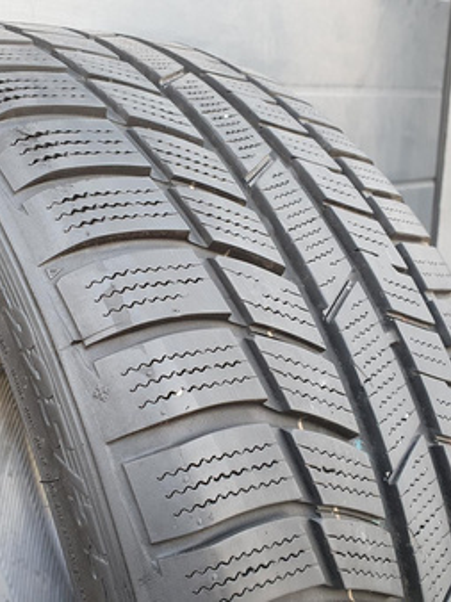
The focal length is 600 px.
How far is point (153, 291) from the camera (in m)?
0.193
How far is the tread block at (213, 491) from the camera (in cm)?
18.4
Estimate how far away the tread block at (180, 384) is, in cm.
19.0
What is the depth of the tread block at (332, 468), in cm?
20.4
